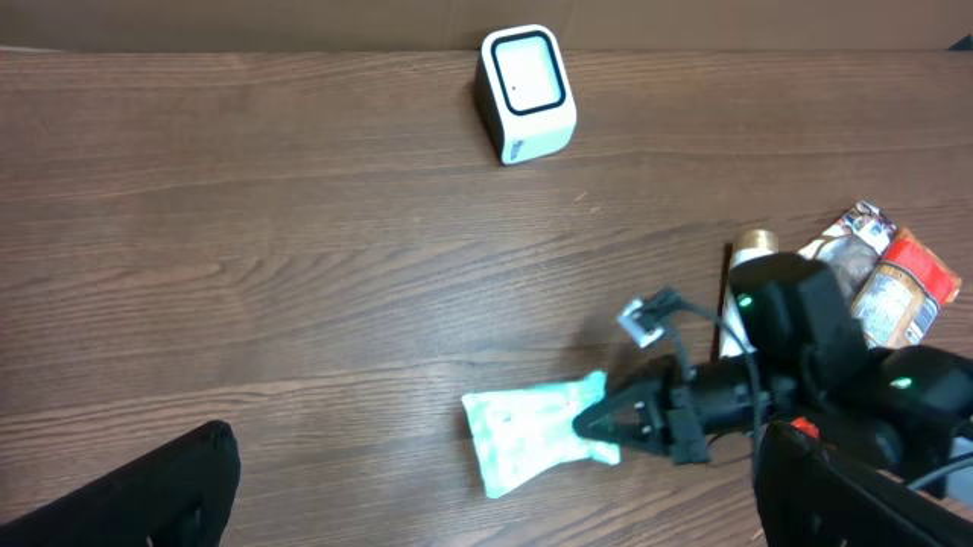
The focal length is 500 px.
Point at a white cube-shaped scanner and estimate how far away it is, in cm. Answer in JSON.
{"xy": [522, 90], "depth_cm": 52.6}
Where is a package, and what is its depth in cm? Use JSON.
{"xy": [914, 286], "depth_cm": 56.3}
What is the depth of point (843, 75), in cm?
72.7
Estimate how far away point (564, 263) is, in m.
0.554
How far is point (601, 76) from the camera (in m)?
0.645
